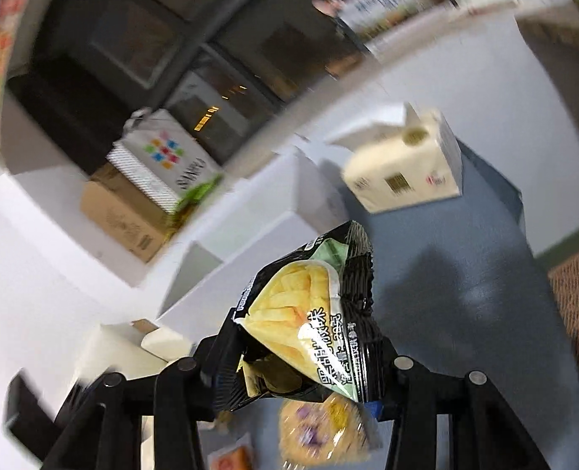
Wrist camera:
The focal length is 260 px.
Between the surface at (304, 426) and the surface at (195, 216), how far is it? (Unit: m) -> Just about 0.601 metres.
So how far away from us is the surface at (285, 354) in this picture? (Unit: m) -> Roughly 0.086 metres from the viewpoint.
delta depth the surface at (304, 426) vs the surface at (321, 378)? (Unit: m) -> I'd say 0.100 metres.
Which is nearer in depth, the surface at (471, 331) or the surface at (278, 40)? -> The surface at (471, 331) is closest.
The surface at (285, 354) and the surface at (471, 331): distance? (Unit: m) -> 0.160 metres
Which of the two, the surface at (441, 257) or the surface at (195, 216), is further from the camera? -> The surface at (195, 216).
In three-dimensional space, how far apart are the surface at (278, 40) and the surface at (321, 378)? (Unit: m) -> Best guess: 0.987 metres.
